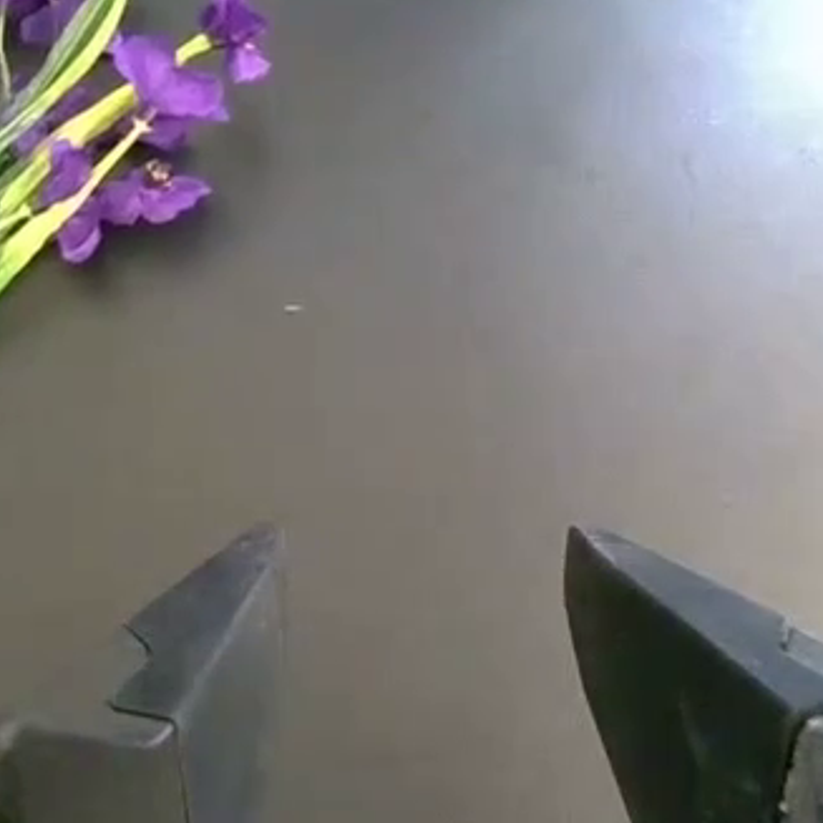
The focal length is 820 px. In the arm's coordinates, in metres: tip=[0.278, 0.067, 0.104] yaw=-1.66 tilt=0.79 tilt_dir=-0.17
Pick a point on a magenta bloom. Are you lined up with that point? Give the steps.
Magenta bloom: pixel (184, 91)
Going straight down, the gripper lands at: (375, 671)
Error right in the image ≈ -0.059 m
Error up in the image ≈ 0.156 m
Image right, in the arm's axes = (cos(yaw), sin(yaw)) = (cos(-1.66), sin(-1.66)) = (-0.089, -0.996)
Image up, in the arm's axes = (-sin(yaw), cos(yaw)) = (0.996, -0.089)
Move = error right × image right + error up × image up = -0.059 × (-0.089, -0.996) + 0.156 × (0.996, -0.089) = (0.161, 0.045) m
Goal = tip + move = (0.278, 0.067) + (0.161, 0.045) = (0.439, 0.112) m
Length of the move = √(0.161² + 0.045²) = 0.167 m
Lined up (within 0.02 m)? 0.167 ≥ 0.02, so no
